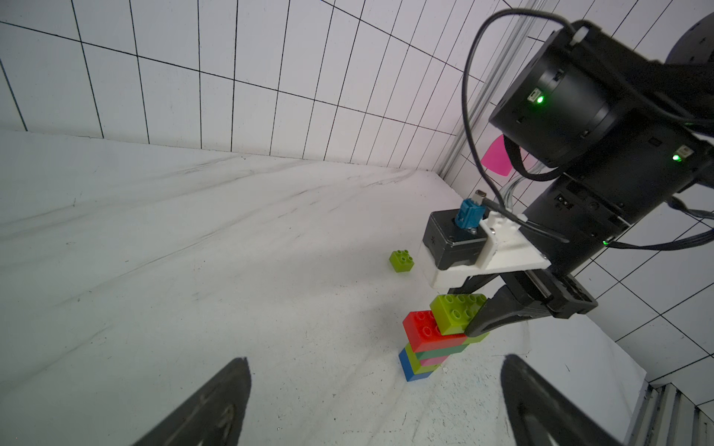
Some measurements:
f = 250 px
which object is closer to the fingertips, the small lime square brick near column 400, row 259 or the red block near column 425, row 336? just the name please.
red block

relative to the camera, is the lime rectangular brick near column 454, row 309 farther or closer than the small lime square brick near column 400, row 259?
closer

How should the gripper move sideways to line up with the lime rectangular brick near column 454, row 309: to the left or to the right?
right

